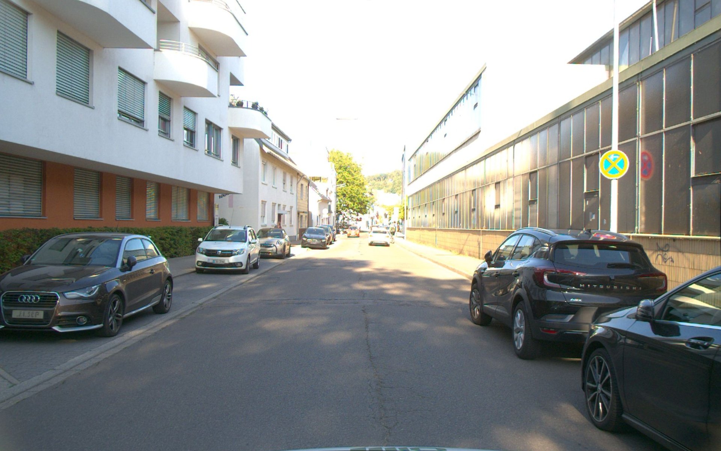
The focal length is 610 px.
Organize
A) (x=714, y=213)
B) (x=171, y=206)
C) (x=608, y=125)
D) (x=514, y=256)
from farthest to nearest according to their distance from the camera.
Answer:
(x=171, y=206) > (x=608, y=125) > (x=714, y=213) > (x=514, y=256)

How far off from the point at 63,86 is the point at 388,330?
1154cm

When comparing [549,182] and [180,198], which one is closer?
[549,182]

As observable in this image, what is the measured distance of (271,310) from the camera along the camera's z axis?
37.3ft

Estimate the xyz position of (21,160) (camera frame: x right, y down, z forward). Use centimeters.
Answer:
(-935, -157, 1642)

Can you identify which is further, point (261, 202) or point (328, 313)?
point (261, 202)

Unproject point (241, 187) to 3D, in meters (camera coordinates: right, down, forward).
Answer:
(-7.15, -1.86, 34.63)

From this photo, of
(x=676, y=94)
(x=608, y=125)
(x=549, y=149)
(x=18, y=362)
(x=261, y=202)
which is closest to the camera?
(x=18, y=362)

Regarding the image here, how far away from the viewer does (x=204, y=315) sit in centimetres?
1090

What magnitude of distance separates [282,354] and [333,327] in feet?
6.60

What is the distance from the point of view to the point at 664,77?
11.7 metres

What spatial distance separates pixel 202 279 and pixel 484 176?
14.5m

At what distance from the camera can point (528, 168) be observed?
2092 cm

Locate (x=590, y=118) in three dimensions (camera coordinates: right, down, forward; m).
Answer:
(5.71, -2.52, 15.48)

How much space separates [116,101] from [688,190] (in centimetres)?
1574

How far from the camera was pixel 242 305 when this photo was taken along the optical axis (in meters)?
12.2

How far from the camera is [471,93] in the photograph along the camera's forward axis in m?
31.7

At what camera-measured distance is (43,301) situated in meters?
7.68

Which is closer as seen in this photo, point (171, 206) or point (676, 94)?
point (676, 94)

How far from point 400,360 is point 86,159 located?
13.0m

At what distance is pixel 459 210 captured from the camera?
1360 inches

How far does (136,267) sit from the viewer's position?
9544 millimetres

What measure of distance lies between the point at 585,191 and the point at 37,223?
49.0 feet
